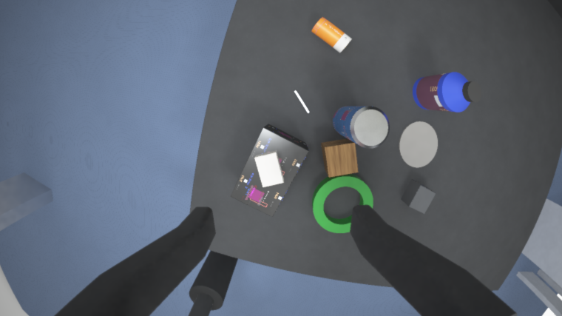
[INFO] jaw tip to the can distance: 8.0 inches.
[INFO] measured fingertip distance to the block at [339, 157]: 10.9 inches.
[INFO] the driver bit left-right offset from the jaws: 1.4 inches right.
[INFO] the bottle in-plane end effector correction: 9.6 inches right, 3.4 inches up.
